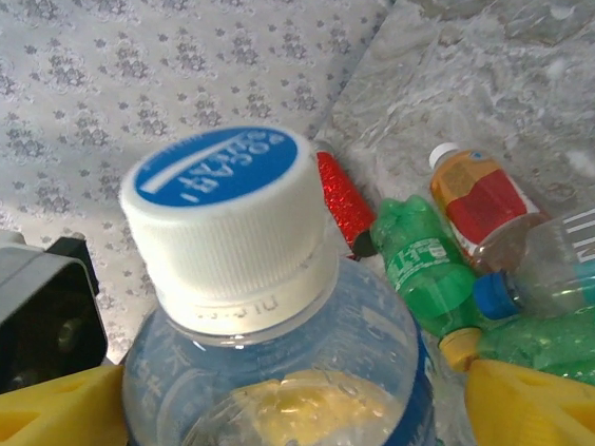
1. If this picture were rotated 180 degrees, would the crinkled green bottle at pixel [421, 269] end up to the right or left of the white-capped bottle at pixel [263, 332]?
Left
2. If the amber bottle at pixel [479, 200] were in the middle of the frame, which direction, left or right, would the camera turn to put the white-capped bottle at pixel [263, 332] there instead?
Left
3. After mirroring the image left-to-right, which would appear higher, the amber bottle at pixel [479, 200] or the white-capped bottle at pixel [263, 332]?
The amber bottle
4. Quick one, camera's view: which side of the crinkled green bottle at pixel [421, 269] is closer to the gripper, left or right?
Left
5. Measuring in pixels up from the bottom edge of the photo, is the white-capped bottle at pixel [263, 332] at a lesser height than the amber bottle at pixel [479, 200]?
Yes
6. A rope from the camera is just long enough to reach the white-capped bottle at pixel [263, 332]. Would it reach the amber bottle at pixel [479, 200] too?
No
